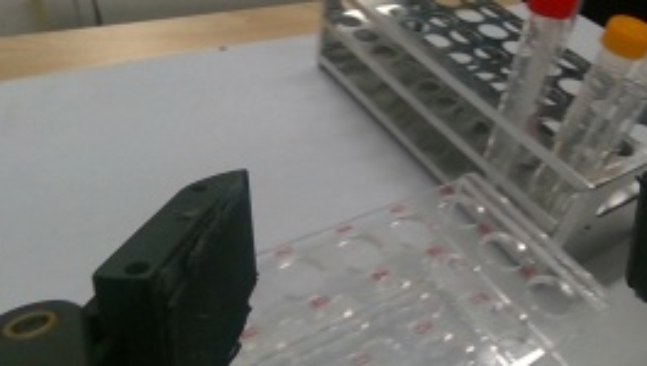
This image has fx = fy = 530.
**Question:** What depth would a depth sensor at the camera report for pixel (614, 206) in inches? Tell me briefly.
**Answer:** Approximately 9.9 inches.

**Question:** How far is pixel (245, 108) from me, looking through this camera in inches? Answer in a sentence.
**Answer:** It's 14.6 inches away.

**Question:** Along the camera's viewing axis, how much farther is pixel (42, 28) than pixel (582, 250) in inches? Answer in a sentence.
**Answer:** That's about 51.2 inches.

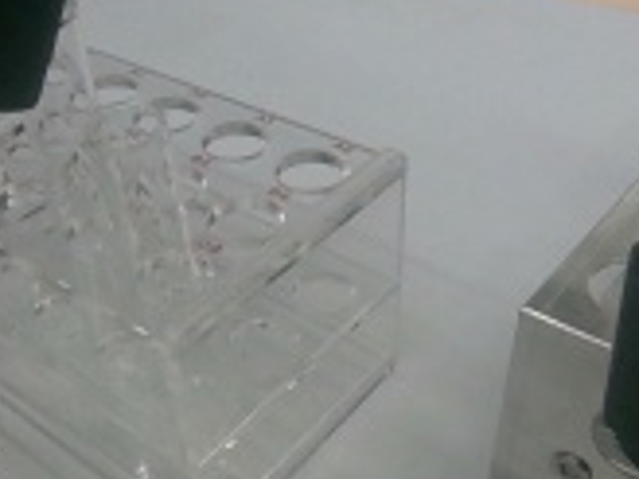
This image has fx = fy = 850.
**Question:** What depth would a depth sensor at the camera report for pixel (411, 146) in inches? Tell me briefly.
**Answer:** Approximately 13.5 inches.

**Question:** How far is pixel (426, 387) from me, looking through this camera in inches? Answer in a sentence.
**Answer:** It's 9.6 inches away.

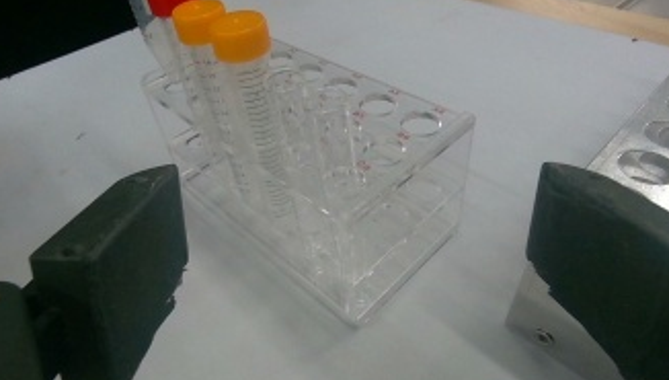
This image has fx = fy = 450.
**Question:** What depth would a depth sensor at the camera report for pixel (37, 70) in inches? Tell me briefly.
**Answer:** Approximately 16.3 inches.

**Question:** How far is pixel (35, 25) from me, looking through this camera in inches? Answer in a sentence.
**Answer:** It's 25.1 inches away.

